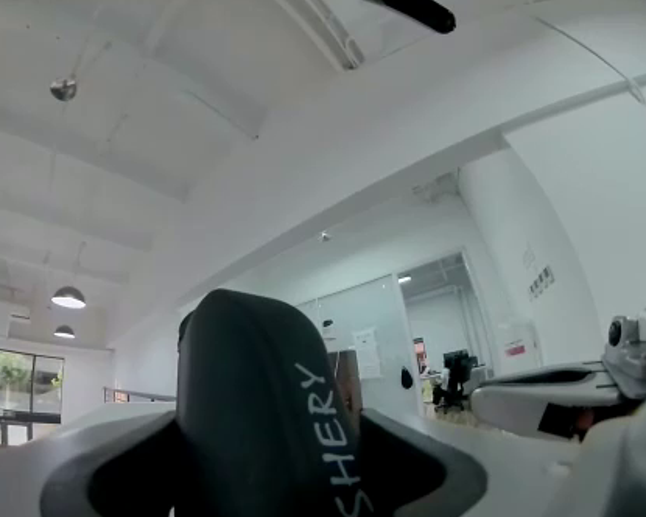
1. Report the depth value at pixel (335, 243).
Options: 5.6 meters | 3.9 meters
3.9 meters
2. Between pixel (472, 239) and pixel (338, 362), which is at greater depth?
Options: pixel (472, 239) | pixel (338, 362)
pixel (472, 239)
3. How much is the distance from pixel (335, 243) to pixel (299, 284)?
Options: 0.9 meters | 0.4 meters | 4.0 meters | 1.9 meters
0.9 meters
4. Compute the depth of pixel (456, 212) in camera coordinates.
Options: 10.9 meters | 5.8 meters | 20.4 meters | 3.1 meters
3.1 meters
